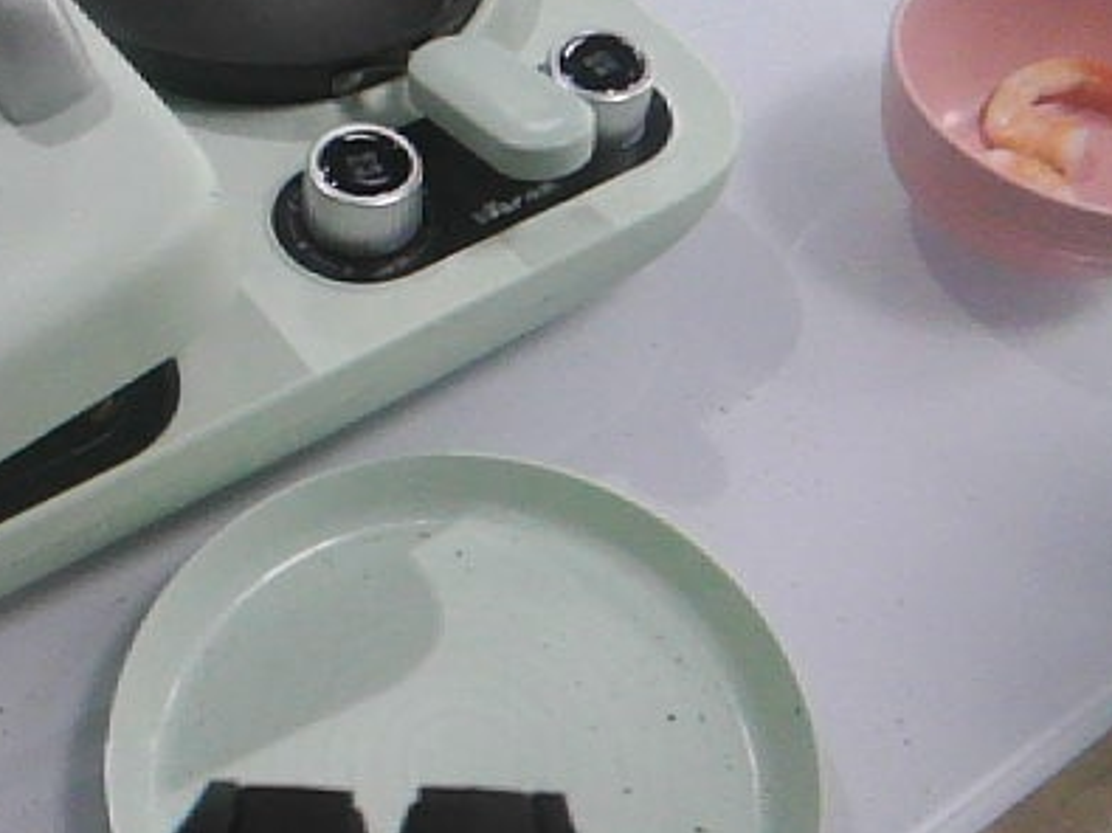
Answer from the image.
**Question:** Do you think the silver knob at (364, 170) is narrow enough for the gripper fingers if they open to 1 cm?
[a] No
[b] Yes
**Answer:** [a] No

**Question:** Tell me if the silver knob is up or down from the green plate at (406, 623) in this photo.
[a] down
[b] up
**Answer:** [b] up

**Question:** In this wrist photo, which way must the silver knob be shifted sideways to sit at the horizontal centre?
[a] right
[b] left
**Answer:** [a] right

